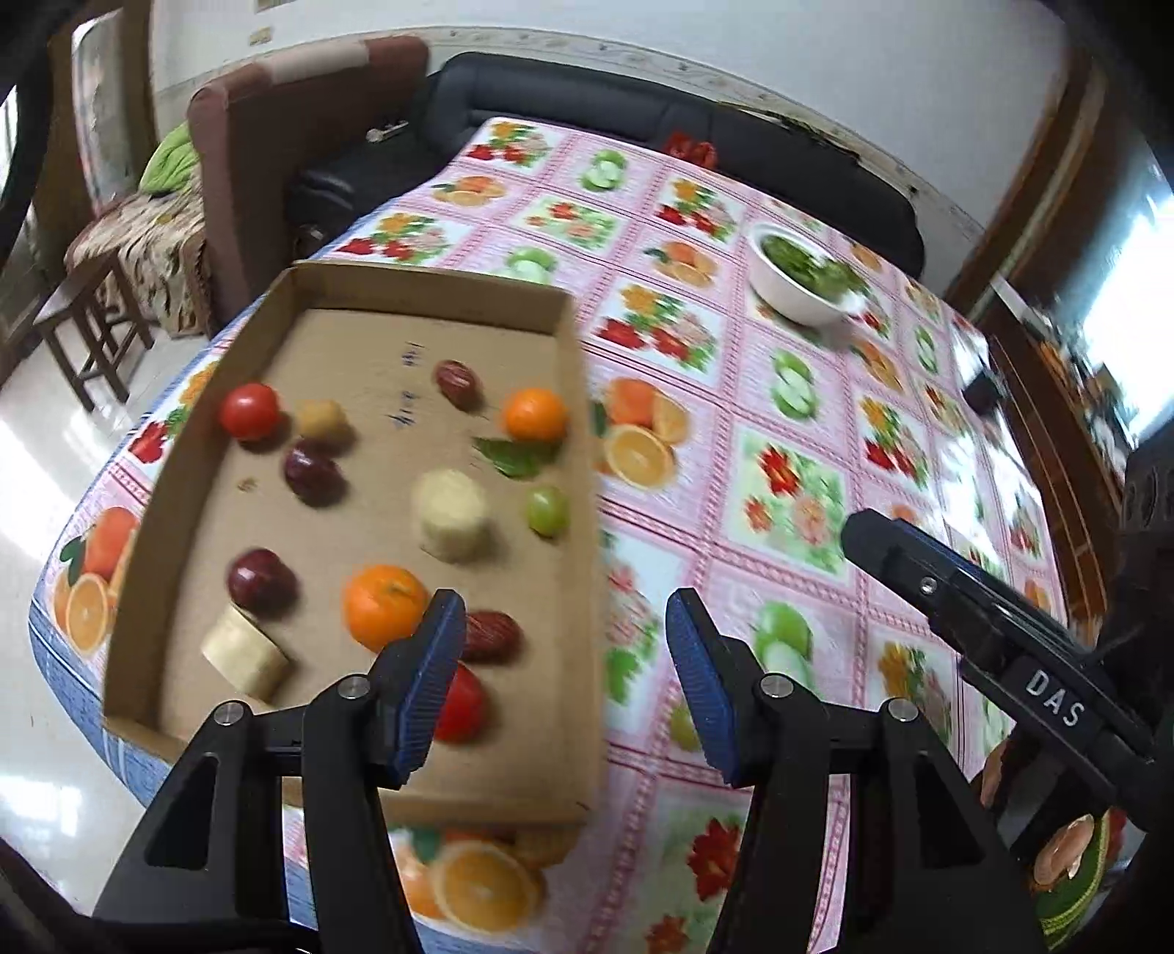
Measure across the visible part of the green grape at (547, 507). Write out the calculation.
Real span ≈ 2.6 cm
Edges: (547, 486), (547, 539)
Span in the image = 539 - 486 = 53 px
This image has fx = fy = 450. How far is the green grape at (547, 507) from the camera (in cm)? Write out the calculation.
Distance = focal length × real span / span in the image = 450 × 2.6 / 53 = 22.1 cm
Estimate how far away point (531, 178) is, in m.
0.447
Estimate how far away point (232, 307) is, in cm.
113.1
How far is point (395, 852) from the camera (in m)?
0.128
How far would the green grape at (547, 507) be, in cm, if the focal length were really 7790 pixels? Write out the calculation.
Distance = focal length × real span / span in the image = 7790 × 2.6 / 53 = 382.2 cm
